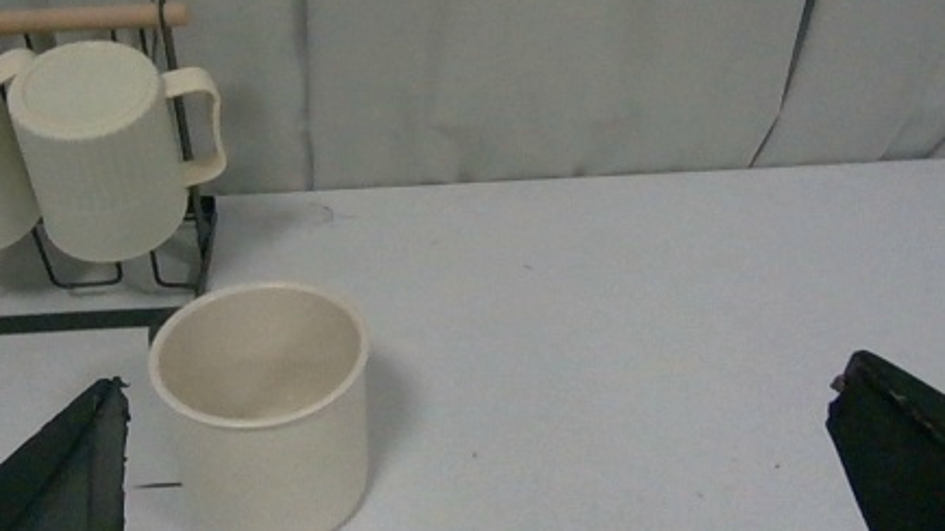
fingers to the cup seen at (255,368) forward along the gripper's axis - 26.2 centimetres.
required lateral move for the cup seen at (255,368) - Left.
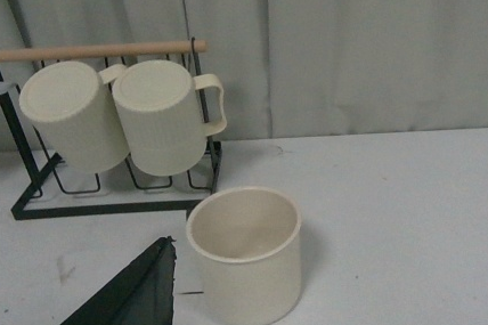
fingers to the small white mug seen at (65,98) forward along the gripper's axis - 31.1 centimetres.
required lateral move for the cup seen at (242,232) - Left.
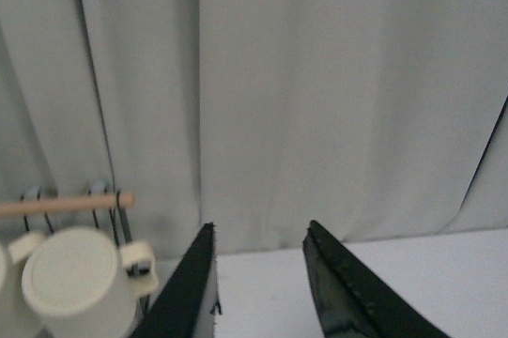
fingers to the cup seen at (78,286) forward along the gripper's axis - 10.6 centimetres.
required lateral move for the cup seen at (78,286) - Left.
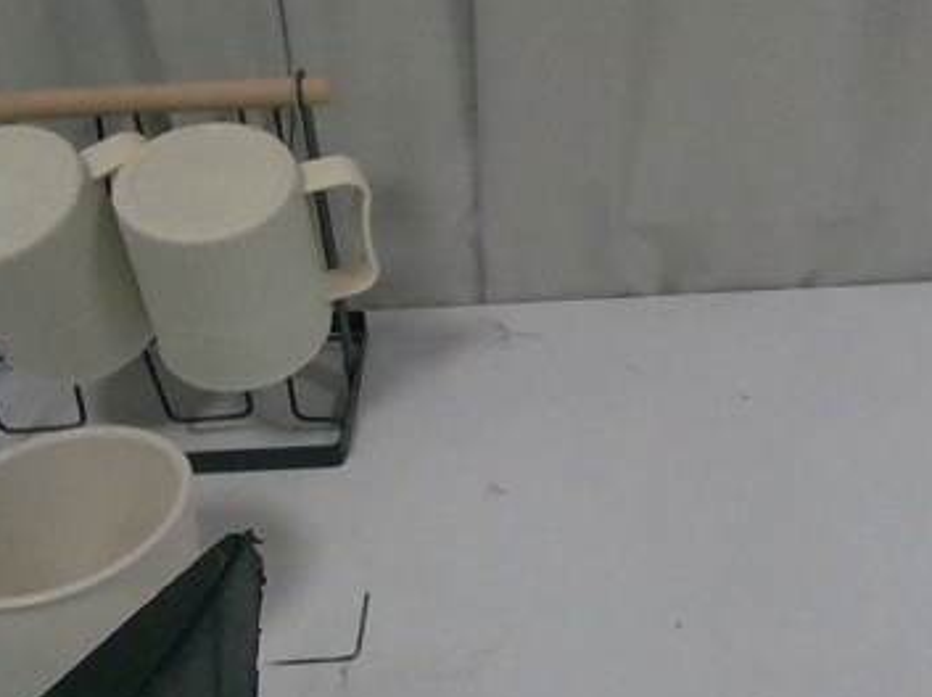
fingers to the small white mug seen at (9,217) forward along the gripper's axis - 30.8 centimetres.
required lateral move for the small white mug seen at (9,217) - Left.
